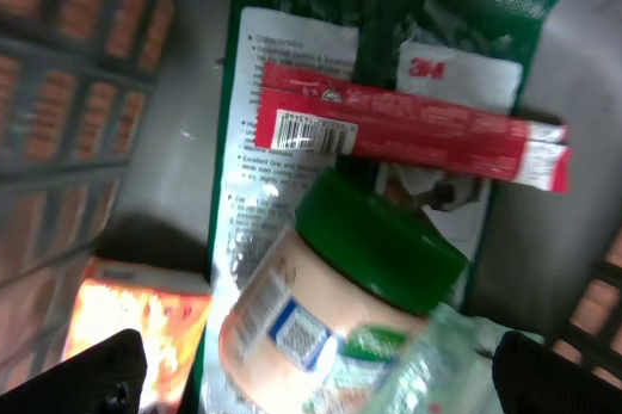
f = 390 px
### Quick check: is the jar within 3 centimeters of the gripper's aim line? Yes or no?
yes

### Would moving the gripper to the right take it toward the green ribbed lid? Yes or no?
yes

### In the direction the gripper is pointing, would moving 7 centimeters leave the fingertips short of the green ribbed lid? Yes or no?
no

